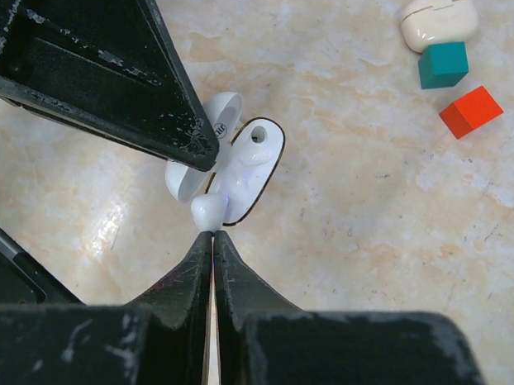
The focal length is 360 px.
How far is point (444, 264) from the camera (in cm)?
26.5
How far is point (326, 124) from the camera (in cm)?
29.6
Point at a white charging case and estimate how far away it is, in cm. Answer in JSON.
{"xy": [438, 17], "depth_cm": 27.3}
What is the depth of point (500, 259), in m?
0.260
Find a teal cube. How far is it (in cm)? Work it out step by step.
Pixel: (443, 64)
Endpoints: (440, 44), (445, 87)
Apparent span = √((445 - 440)² + (87 - 44)²) = 43 px
Physical span ≈ 3.3 cm
Depth = focal length · physical span / apparent span = 360 · 3.3 / 43 = 27.6 cm
